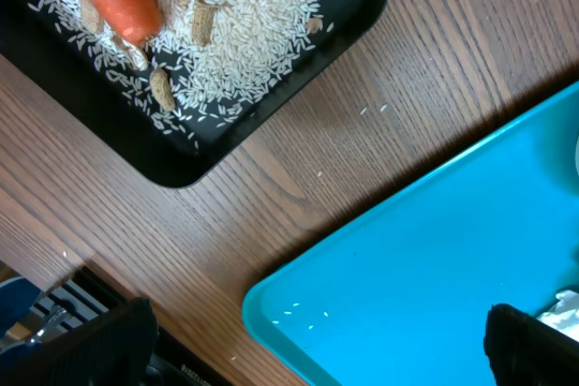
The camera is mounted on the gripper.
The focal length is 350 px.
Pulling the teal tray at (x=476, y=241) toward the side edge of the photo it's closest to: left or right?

Right.

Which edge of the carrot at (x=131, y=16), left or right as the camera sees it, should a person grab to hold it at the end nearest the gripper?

Right.

